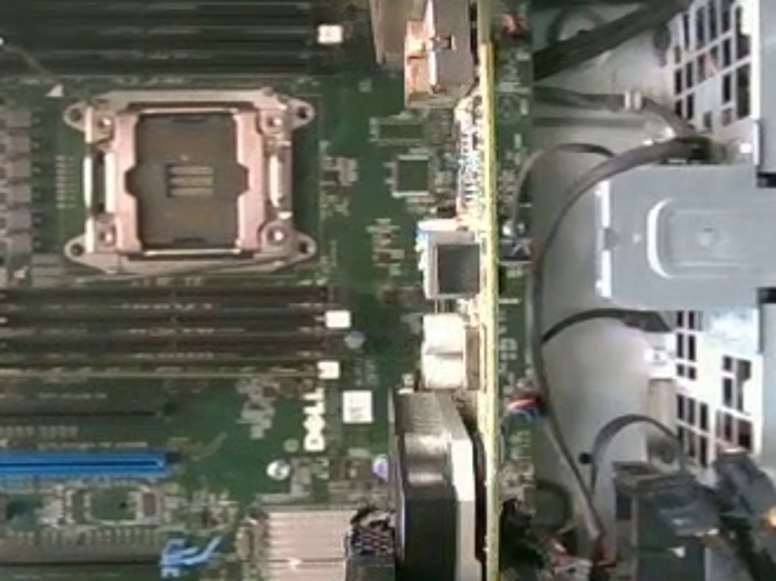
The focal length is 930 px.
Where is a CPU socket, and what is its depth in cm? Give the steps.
Pixel: (186, 165)
Endpoints: (86, 183), (293, 180)
Size in the image = √((293 − 86)² + (183 − 180)²) = 207 px
True size ≈ 8.5 cm
Distance = focal length × true size ÷ size in the image = 930 × 8.5 ÷ 207 = 38.2 cm
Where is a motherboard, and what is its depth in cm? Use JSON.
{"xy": [130, 259], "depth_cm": 38.1}
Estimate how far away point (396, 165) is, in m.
0.389
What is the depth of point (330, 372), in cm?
37.0
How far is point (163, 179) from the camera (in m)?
0.383
